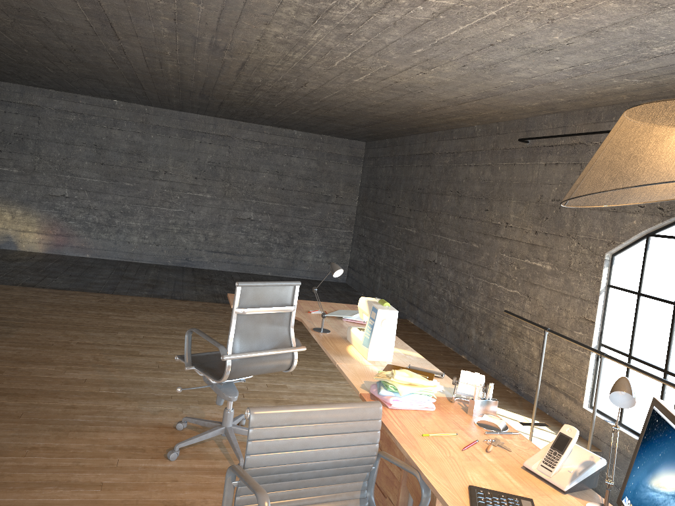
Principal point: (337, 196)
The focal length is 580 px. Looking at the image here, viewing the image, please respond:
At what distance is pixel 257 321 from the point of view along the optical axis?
319cm

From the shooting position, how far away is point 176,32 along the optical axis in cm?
413

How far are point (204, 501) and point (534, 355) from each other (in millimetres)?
3230

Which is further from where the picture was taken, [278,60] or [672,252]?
[672,252]

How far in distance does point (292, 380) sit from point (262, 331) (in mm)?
1639

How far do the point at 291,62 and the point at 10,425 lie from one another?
3067 mm

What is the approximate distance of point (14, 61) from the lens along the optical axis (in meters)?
6.70

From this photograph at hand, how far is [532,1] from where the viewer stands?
2586 mm

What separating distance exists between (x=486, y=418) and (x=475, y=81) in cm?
273

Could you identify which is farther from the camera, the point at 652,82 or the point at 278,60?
the point at 278,60

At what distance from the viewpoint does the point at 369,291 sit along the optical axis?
932 centimetres

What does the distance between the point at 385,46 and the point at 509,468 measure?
8.50 feet

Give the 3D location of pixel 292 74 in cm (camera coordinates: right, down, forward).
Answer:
(-40, -107, 510)

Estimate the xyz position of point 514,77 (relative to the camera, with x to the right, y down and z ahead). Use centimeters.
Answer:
(123, -83, 405)

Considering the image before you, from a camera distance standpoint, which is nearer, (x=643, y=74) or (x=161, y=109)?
(x=643, y=74)

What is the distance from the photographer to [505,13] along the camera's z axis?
2.79 m

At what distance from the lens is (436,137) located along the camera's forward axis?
24.9ft

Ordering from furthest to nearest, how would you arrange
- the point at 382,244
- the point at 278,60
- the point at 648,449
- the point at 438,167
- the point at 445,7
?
the point at 382,244
the point at 438,167
the point at 278,60
the point at 445,7
the point at 648,449

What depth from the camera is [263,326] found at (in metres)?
3.22

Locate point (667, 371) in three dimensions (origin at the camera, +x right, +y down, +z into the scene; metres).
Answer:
(2.13, 1.13, 3.75)

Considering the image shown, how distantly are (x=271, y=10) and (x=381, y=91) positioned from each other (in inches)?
86.3

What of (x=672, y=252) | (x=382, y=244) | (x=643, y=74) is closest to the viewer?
(x=643, y=74)

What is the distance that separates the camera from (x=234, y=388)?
3418mm
